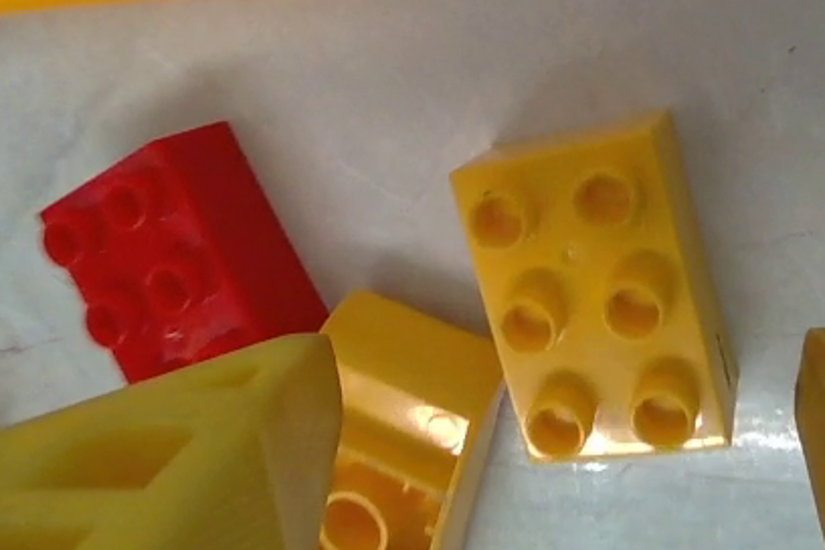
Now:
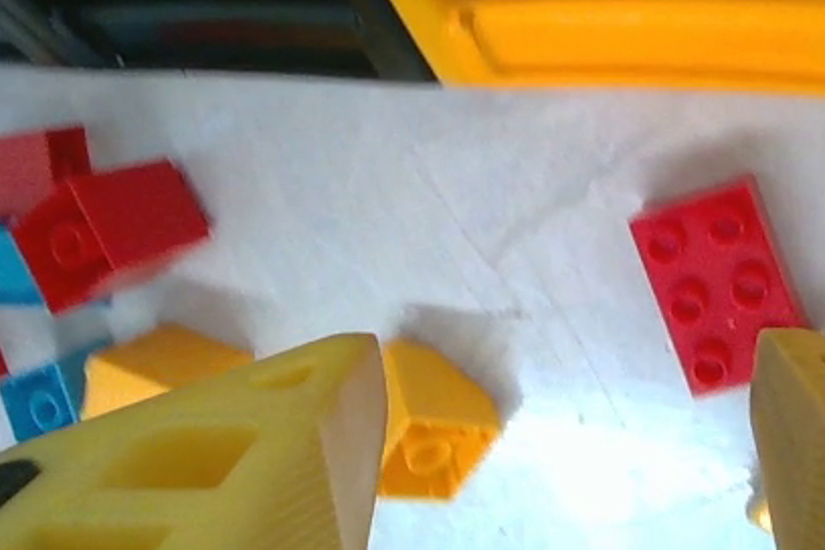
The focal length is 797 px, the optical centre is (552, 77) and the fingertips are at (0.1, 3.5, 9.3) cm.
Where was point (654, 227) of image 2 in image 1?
[54, 216]
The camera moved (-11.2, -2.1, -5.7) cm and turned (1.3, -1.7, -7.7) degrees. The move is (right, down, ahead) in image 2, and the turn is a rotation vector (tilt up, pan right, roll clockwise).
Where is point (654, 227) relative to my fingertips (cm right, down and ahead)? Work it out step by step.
Same point in image 1: (54, 216)
Lens distortion: small
Without the rotation = (54, 216) rotated by (-1.3, 1.7, 7.7) degrees = (70, 166)
Disparity in x = 70 - 654 = -584 px
Pixels from centre = 70 - 552 = -482 px
Depth = (focal length × move right - pixels from centre × move ahead) / disparity = (797 × (-11.2) - (-482) × (-5.7)) / (-584) = (-8926.4 - 2747.4) / (-584) = -11673.8 / (-584) = 20.0 cm
Right of the camera = (x - centre x) × depth / focal length = (654 - 552) × 20.0 / 797 = 2.6 cm
Down from the camera = (y - centre y) × depth / focal length = (227 - 77) × 20.0 / 797 = 3.8 cm
From the fingertips = (right, down, depth) - fingertips = (2.6, 3.8, 20.0) - (0.1, 3.5, 9.3) = (2.5, 0.3, 10.7) cm
Between the fingers? no
